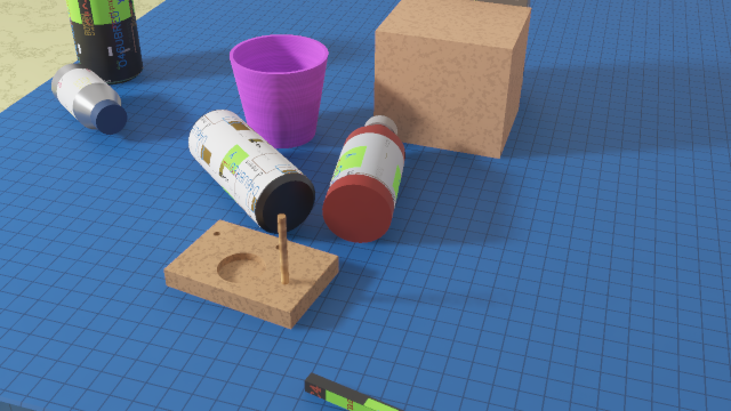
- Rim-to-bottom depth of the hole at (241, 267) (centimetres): 0.6
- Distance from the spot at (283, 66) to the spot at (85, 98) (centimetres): 18.6
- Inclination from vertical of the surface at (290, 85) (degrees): 9
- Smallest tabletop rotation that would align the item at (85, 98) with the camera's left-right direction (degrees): 52
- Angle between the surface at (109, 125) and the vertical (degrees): 0
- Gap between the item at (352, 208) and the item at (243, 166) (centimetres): 1.0
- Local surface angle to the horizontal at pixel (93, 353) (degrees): 0
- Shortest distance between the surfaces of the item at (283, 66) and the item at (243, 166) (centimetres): 1.7
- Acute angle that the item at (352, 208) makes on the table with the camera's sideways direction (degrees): 81
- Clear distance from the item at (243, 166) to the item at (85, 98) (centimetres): 9.1
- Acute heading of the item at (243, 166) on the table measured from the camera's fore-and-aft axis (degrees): 34
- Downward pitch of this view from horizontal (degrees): 34
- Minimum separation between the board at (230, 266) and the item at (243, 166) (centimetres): 0.6
